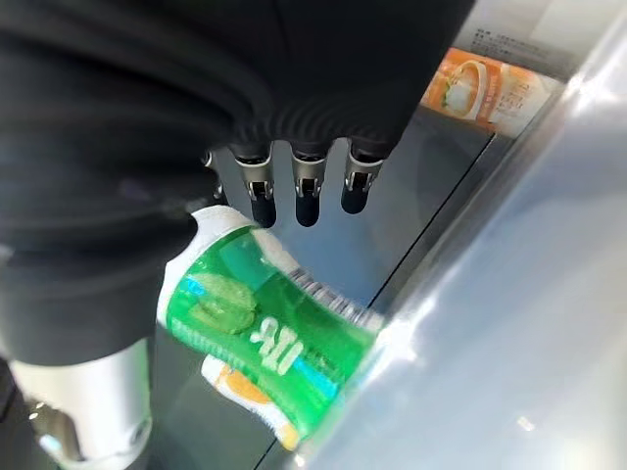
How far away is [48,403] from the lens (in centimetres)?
6.4

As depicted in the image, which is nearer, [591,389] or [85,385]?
[85,385]

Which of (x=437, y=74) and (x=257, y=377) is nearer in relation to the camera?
(x=257, y=377)

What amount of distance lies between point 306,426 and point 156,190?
8.7cm

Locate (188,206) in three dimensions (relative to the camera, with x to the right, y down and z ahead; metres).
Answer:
(-0.023, -0.009, 0.064)

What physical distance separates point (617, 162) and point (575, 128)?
0.021 metres

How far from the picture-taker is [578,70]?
13.5 cm

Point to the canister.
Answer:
[265,334]

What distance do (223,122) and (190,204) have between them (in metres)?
0.018

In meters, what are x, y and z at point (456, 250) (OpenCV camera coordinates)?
(0.077, 0.000, 0.151)

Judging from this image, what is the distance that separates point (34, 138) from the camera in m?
0.044

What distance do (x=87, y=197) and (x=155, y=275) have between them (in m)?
0.021

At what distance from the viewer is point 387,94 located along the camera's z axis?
0.065 m

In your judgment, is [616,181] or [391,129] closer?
[391,129]

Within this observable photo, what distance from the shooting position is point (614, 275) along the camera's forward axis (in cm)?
11.7

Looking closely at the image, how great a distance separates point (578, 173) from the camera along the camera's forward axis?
12.9cm

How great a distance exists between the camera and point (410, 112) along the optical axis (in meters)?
0.073

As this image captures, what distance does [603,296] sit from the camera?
0.388ft
